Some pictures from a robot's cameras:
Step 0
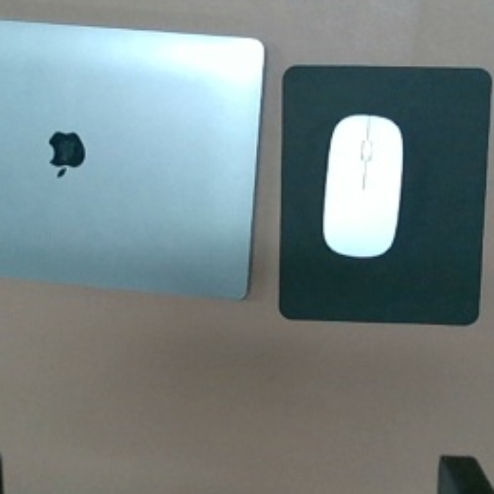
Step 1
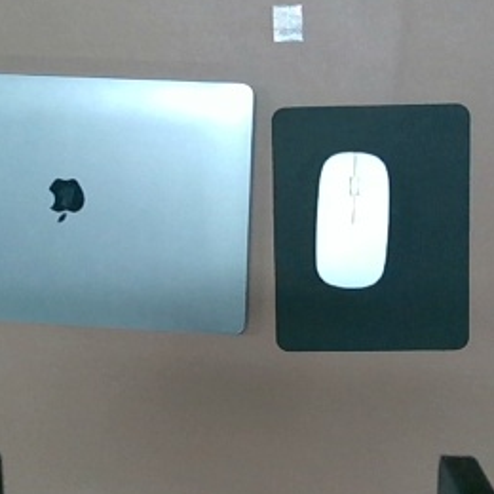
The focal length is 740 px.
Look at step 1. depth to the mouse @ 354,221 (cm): 61.9
